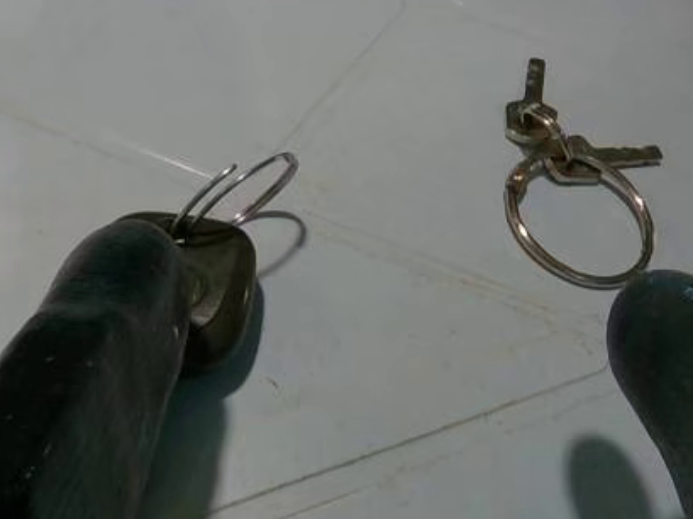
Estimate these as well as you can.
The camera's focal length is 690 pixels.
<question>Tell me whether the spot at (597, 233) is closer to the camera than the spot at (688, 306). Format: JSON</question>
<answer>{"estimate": false}</answer>
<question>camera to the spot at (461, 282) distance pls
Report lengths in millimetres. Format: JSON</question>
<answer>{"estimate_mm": 161}</answer>
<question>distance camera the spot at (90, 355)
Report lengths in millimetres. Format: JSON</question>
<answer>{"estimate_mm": 68}</answer>
